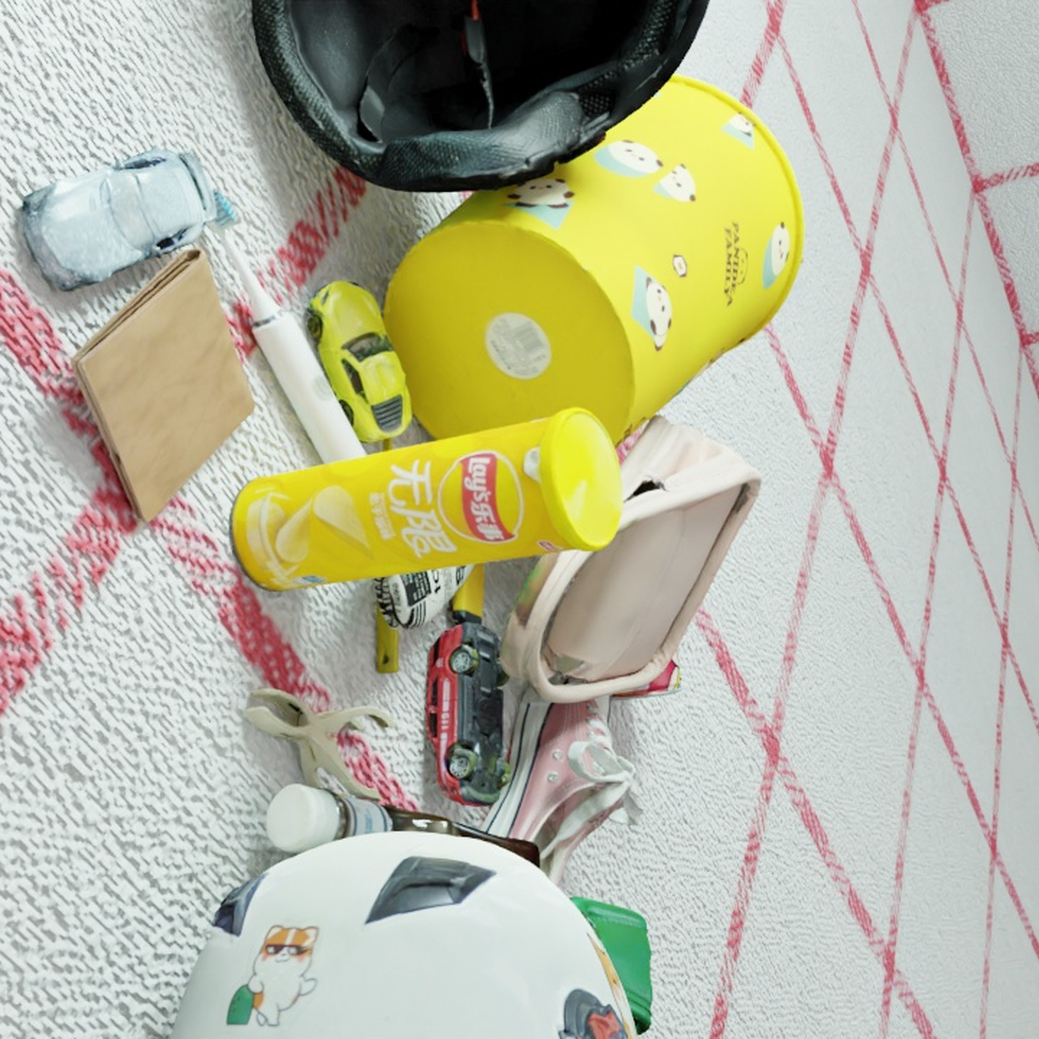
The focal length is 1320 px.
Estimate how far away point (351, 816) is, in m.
0.748
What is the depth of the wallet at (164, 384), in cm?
69.4
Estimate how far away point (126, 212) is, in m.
0.670
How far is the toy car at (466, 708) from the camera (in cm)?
87.2
